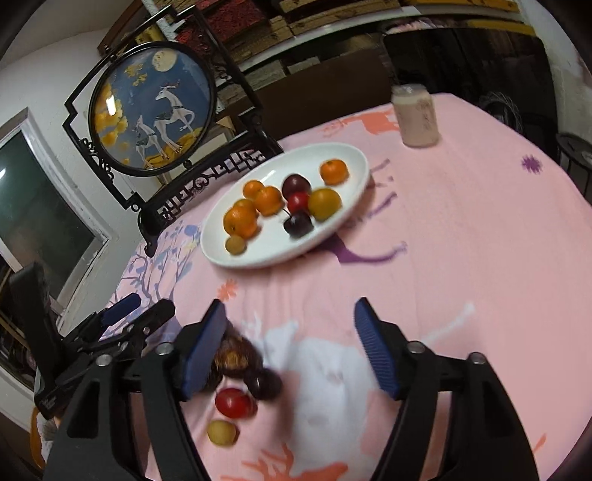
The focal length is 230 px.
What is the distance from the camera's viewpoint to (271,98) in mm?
1005

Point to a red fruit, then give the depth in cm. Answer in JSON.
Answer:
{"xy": [298, 200], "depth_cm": 27.2}

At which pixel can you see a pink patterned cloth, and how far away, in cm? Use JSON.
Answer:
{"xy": [464, 242], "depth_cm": 16.8}

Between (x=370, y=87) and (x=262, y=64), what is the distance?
54.5 cm

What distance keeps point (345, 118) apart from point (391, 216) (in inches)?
15.25

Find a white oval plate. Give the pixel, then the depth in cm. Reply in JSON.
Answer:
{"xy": [351, 155], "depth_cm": 30.8}

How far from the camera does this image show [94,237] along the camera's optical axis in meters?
1.023

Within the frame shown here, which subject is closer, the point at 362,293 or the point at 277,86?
the point at 362,293

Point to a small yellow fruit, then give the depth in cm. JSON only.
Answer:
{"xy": [234, 245], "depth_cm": 28.4}

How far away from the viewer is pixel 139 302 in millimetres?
227

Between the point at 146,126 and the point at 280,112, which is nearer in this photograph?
the point at 146,126

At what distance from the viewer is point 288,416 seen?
13.8cm

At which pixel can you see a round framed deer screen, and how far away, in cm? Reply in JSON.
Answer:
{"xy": [152, 110], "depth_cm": 36.0}

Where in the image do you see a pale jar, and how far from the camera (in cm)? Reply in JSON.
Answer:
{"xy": [415, 114], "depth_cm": 26.2}

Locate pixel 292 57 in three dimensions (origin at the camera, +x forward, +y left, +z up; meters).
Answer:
(0.891, 0.015, 0.918)

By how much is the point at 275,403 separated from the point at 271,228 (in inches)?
8.46

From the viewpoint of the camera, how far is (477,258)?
151 millimetres

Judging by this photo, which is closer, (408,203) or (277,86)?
(408,203)

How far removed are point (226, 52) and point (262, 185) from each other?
11.84 inches

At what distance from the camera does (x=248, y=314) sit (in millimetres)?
227

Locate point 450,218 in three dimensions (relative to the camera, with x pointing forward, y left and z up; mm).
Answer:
(192, -153, 22)

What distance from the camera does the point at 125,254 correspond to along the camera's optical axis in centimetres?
112.3

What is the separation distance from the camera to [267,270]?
259 mm
